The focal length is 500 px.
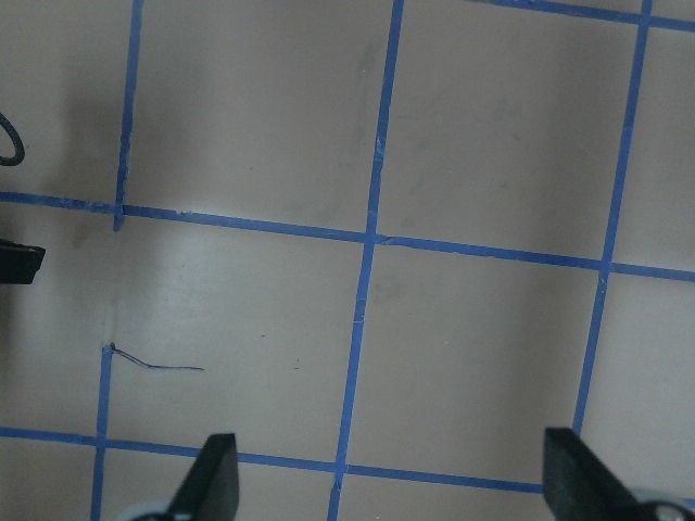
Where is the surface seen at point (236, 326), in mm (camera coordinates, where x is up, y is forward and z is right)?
(-69, 502, -118)

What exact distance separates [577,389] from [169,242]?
1.434 feet

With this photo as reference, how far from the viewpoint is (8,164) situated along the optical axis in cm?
47.6

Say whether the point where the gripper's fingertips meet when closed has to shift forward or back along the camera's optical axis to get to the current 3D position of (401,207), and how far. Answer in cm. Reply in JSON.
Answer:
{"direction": "forward", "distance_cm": 33.3}

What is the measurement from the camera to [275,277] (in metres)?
0.497

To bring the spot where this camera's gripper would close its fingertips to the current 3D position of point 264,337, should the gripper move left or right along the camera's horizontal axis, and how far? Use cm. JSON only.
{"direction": "left", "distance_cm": 10.1}

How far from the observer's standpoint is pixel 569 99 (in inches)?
19.09

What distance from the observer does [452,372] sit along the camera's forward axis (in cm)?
51.1

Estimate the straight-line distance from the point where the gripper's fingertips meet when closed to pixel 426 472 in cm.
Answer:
40.3

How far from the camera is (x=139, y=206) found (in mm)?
488

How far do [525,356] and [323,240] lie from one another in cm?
23.6

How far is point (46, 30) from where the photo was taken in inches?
18.45

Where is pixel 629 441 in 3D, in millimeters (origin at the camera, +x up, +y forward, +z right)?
(-193, 522, 288)

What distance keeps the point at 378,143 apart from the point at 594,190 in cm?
21.8

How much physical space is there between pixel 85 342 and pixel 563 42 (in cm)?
55.2

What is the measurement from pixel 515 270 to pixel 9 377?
1.705 ft

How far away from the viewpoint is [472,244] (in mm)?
498

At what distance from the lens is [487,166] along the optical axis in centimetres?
49.0

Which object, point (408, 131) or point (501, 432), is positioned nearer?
point (408, 131)

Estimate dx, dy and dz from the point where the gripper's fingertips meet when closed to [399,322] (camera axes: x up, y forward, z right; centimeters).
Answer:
(-0.6, 34.5, 3.4)

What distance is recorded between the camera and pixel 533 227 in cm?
49.7

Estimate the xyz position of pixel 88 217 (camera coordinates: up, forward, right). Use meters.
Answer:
(0.038, 0.488, -0.259)

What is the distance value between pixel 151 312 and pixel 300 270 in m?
0.154
